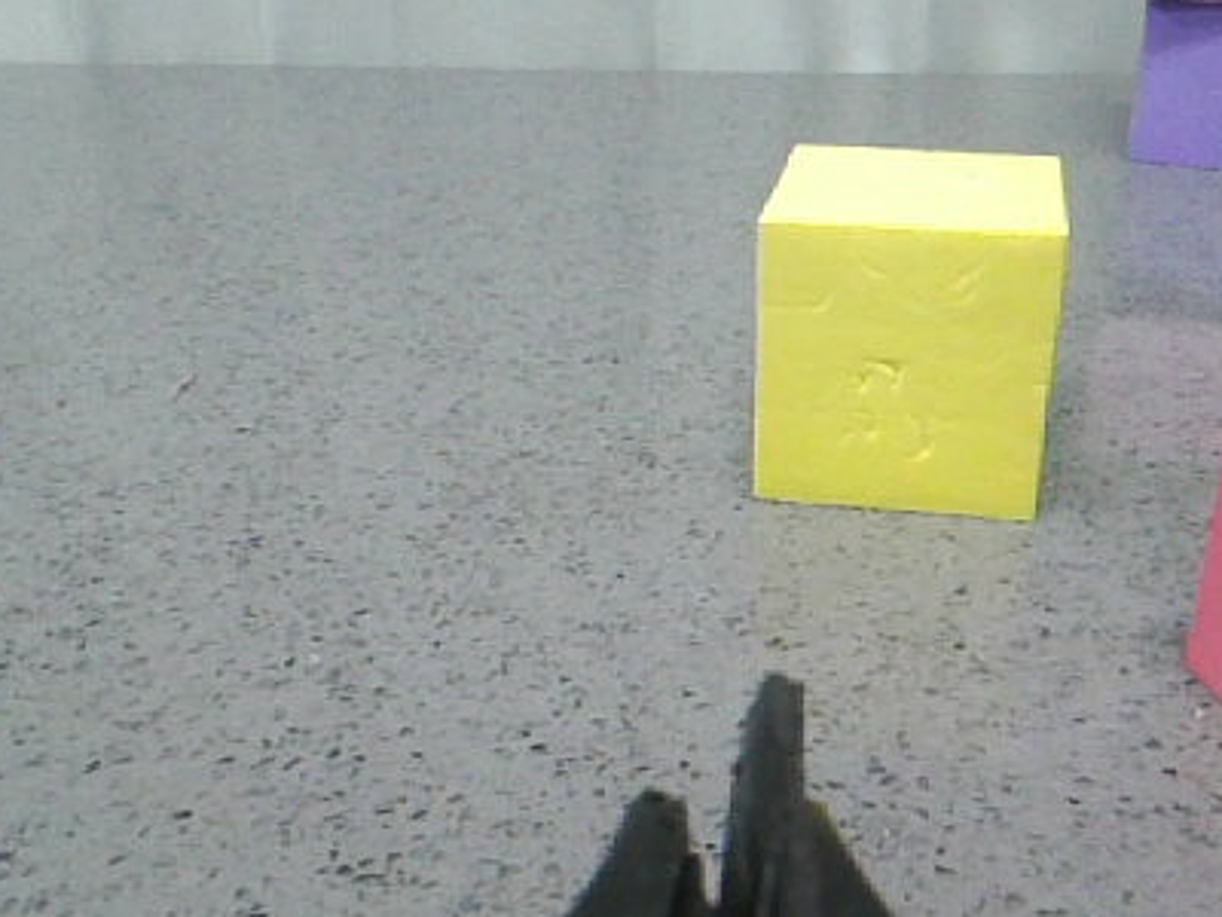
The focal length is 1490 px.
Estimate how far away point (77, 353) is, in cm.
39.2
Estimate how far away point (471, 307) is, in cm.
42.7
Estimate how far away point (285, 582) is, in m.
0.290
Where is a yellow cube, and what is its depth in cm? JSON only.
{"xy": [911, 264], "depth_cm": 29.1}
